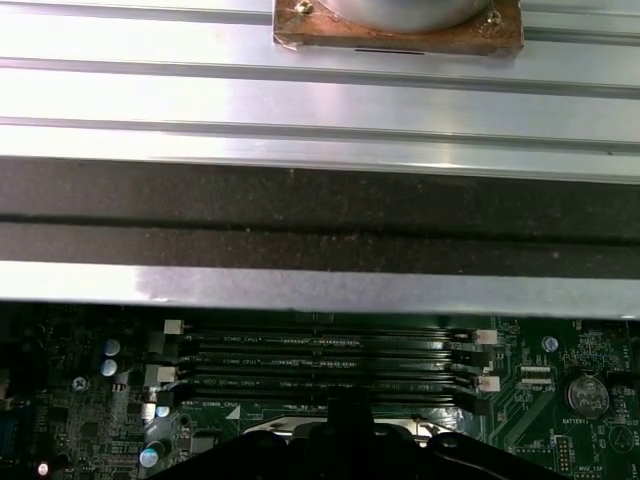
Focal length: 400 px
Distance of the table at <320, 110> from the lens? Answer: Approx. 9.6 in
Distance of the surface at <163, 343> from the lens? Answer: Approx. 7.3 in
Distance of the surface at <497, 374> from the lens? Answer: Approx. 7.7 in
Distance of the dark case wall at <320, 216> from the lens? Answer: Approx. 2.0 in
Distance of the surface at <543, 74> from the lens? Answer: Approx. 9.9 in
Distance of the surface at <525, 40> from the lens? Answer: Approx. 10.1 in
